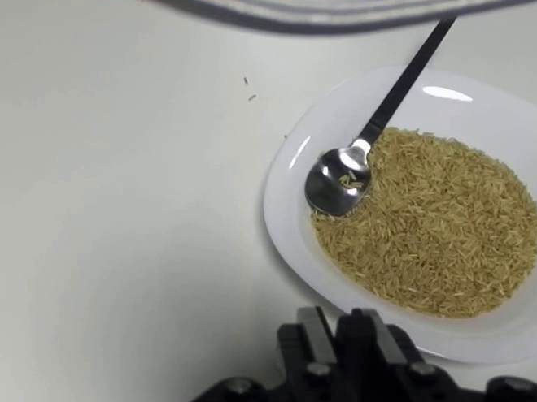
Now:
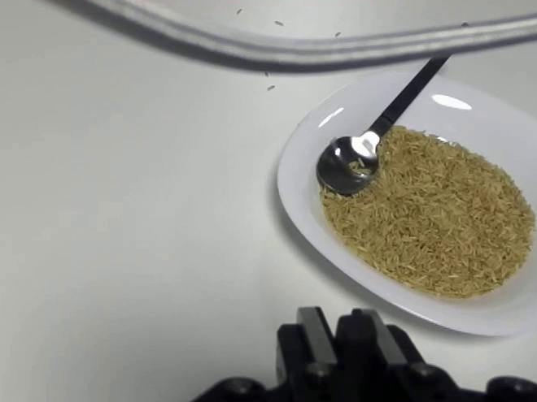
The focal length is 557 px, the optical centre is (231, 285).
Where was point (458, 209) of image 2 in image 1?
[459, 216]
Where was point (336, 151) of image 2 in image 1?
[324, 170]
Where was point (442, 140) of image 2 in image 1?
[437, 137]
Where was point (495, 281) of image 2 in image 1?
[503, 294]
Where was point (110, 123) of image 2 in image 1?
[89, 159]
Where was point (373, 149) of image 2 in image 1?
[364, 159]
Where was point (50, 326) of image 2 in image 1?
[47, 390]
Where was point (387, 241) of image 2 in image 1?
[386, 262]
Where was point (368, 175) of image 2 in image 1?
[361, 190]
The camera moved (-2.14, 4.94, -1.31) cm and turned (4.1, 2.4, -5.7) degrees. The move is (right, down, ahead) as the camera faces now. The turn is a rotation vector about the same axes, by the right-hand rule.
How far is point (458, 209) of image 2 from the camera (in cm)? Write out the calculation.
Same point in image 1: (459, 216)
Lens distortion: small
Corrected for the turn = (459, 216) rotated by (-4.1, -2.4, 5.7) degrees = (435, 278)
Parallax in y = 278 - 209 = 69 px
Pixels from centre = 278 - 285 = -7 px
Depth = (focal length × move down - pixels from centre × move ahead) / parallax = (557 × 4.94 - (-7) × (-1.31)) / 69 = (2751.58 - 9.17) / 69 = 2742.41 / 69 = 39.7 cm
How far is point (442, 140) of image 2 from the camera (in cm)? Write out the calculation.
Same point in image 1: (437, 137)
Lens distortion: small
Corrected for the turn = (437, 137) rotated by (-4.1, -2.4, 5.7) degrees = (419, 200)
Parallax in y = 200 - 140 = 60 px
Pixels from centre = 200 - 285 = -85 px
Depth = (focal length × move down - pixels from centre × move ahead) / parallax = (557 × 4.94 - (-85) × (-1.31)) / 60 = (2751.58 - 111.35) / 60 = 2640.23 / 60 = 44.0 cm
